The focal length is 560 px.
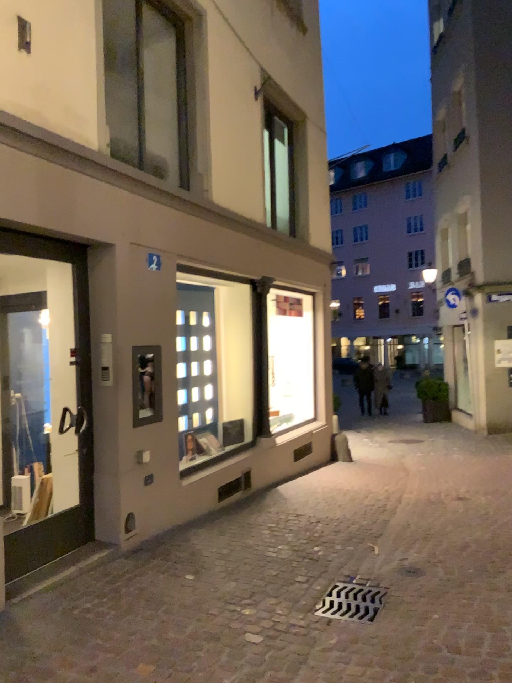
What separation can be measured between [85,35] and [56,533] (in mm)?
3621

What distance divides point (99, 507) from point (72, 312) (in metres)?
1.57

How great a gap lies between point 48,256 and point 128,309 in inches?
31.2

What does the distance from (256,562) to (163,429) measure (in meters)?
1.38

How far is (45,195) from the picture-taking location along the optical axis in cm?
370

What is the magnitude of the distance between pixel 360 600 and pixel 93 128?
12.2ft

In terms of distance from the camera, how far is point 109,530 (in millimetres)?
4336

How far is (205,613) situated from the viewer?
10.7 ft

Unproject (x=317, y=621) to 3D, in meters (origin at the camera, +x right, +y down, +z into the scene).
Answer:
(0.35, 1.63, 3.20)

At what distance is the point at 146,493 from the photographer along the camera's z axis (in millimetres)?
4691

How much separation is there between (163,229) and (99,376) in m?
1.40

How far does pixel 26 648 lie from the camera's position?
276 centimetres

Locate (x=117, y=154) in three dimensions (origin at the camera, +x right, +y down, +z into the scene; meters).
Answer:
(-1.06, -1.39, 4.35)

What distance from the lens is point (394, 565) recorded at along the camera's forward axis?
13.6 feet

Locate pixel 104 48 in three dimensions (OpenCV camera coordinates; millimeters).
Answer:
(-1141, -2162, 4258)

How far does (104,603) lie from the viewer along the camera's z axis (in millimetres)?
3396

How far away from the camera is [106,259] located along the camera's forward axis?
434 centimetres

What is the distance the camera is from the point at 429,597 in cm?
354
